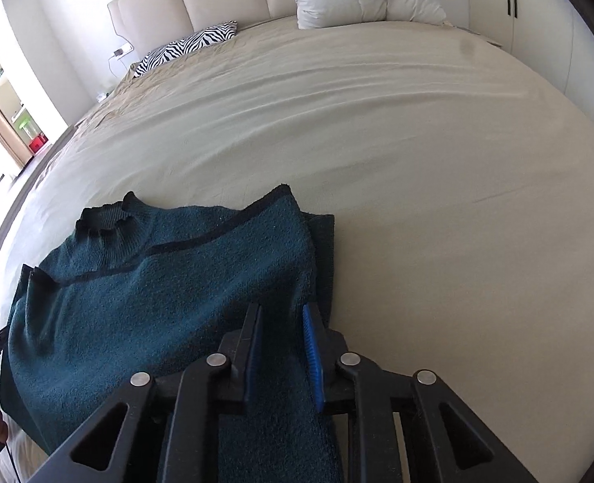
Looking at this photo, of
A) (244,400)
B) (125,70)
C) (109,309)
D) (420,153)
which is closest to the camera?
(244,400)

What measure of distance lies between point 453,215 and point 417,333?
10.0 centimetres

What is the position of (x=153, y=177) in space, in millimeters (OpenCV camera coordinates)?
(-188, -85, 288)

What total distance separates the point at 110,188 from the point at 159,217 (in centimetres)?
17.9

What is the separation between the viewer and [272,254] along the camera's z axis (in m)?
0.166

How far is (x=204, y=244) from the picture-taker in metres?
0.190

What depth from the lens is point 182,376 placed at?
0.211 feet

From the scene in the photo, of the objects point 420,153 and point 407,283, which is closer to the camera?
point 407,283

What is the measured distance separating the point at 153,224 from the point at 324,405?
229mm

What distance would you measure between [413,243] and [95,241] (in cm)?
32.6

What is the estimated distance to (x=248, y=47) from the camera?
666 mm

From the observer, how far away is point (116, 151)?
0.387m

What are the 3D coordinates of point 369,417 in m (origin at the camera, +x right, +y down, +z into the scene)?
(0.020, 0.045, 0.052)

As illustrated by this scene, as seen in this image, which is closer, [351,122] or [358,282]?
[358,282]

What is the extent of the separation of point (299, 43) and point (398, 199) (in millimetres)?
635

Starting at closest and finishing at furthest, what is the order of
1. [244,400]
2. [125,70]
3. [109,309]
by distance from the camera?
[244,400], [109,309], [125,70]

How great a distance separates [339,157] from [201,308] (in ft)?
0.592

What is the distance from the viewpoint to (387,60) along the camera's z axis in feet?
1.242

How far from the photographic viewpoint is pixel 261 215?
191 millimetres

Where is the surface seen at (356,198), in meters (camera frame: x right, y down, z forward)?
(0.049, -0.034, 0.200)

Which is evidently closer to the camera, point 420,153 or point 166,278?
point 166,278

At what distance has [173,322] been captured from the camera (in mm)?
151

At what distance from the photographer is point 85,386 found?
0.405 ft
